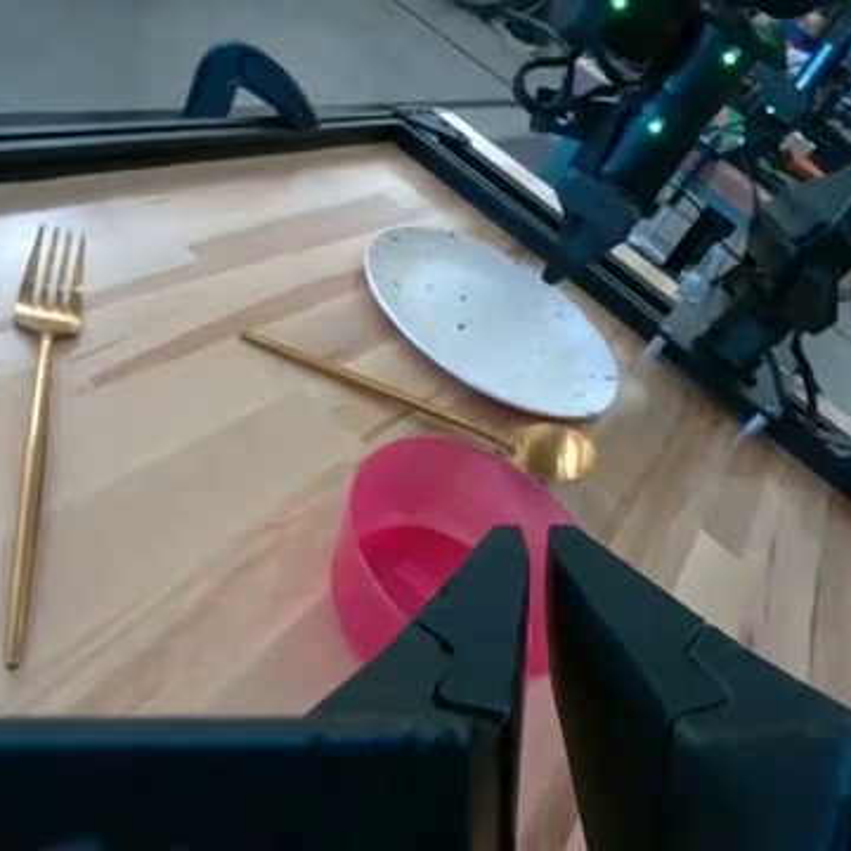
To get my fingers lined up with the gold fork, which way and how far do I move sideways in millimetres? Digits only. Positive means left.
+214
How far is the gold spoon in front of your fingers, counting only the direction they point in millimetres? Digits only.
335
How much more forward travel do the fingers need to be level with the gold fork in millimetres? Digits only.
262
